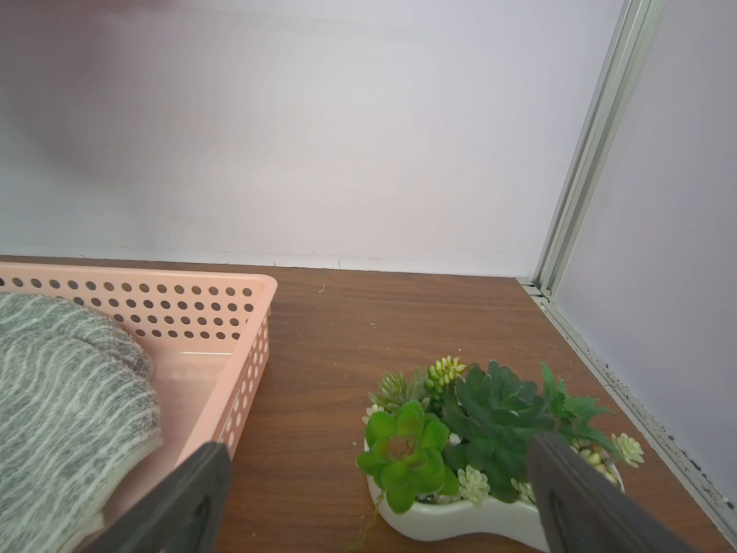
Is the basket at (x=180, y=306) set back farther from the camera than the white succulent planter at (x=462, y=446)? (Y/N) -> Y
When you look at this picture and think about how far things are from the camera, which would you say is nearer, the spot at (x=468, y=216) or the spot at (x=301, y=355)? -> the spot at (x=301, y=355)
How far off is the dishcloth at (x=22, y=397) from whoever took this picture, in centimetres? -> ~21.8 cm
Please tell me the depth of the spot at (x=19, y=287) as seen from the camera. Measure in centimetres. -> ~26.1 cm
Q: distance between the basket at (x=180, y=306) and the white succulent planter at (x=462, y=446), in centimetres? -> ~25.7 cm
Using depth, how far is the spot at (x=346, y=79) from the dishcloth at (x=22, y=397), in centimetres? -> ~42.3 cm
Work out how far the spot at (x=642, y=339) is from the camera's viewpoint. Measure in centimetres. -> ~37.5 cm
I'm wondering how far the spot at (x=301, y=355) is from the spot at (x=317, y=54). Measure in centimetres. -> ~33.7 cm
